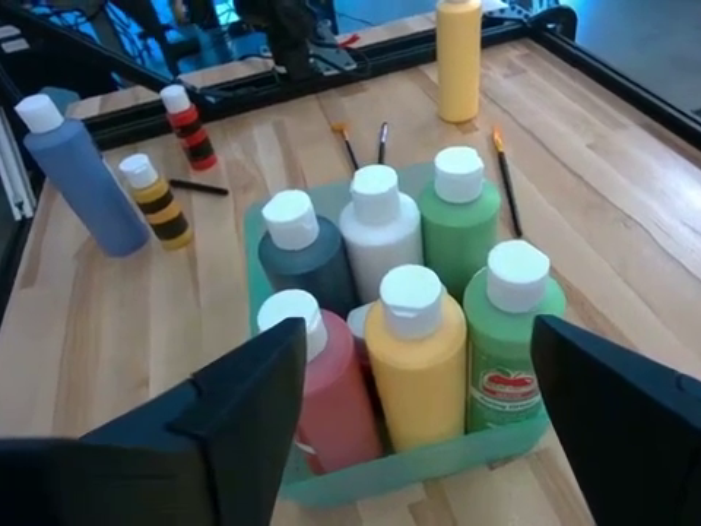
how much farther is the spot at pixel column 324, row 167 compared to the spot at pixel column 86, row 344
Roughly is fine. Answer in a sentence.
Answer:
That's about 129 mm.
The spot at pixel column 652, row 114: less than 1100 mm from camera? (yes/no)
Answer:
Yes.
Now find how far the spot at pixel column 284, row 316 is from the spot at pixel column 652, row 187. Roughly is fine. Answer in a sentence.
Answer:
It's about 423 mm.
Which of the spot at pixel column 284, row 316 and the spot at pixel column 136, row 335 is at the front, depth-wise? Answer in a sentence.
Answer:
The spot at pixel column 284, row 316 is nearer.
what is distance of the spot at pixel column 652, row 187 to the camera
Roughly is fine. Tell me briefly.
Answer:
Estimated at 453 mm.
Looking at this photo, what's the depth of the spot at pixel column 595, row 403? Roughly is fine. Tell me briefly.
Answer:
80 mm or so.
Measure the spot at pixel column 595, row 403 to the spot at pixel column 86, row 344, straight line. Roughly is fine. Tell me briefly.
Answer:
approx 454 mm
